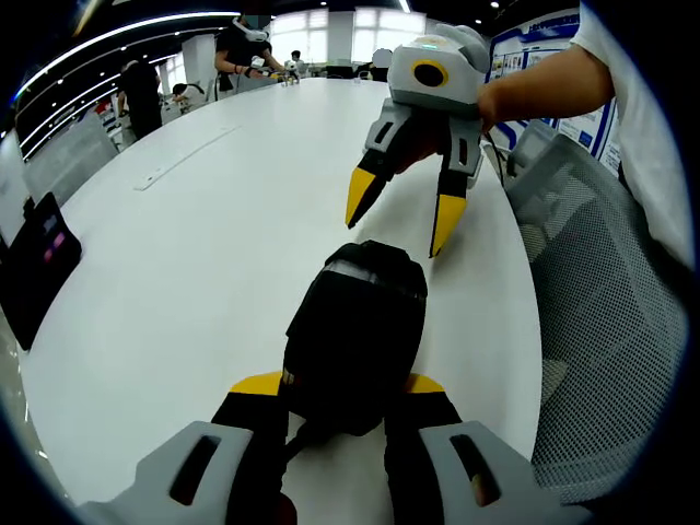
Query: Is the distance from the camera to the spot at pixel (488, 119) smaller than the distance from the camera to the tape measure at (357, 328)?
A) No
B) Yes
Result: A
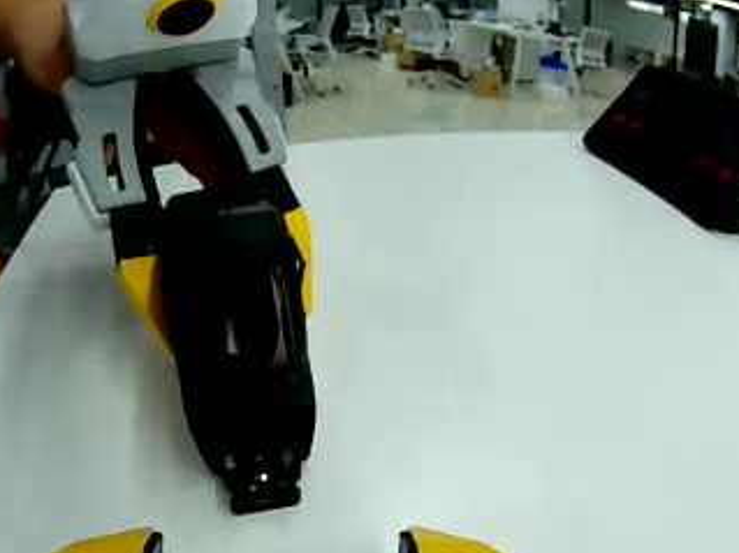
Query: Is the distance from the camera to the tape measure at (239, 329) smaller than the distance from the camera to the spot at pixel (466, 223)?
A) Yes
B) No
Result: A
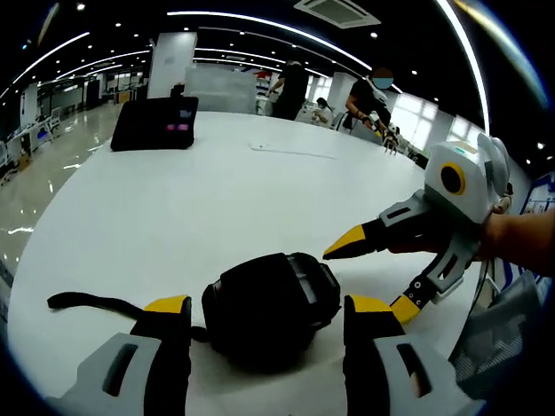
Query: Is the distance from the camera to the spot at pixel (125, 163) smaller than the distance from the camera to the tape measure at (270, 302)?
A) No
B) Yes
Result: A
